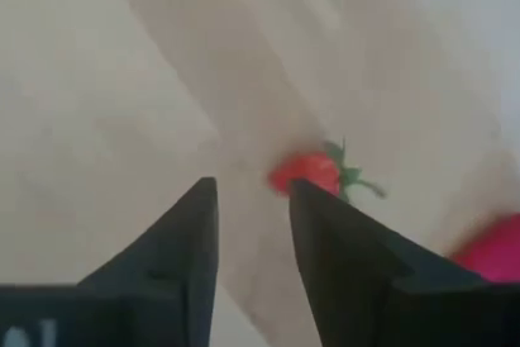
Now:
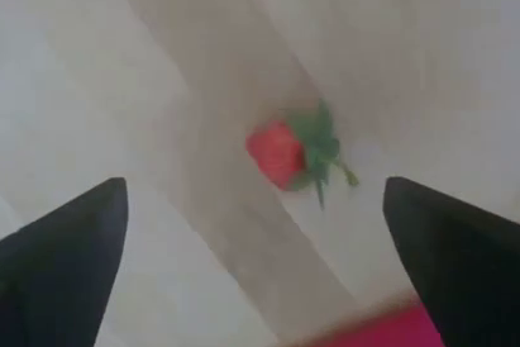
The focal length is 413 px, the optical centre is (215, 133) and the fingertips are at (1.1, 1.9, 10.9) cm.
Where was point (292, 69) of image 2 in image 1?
[301, 113]
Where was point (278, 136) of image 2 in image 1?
[321, 161]
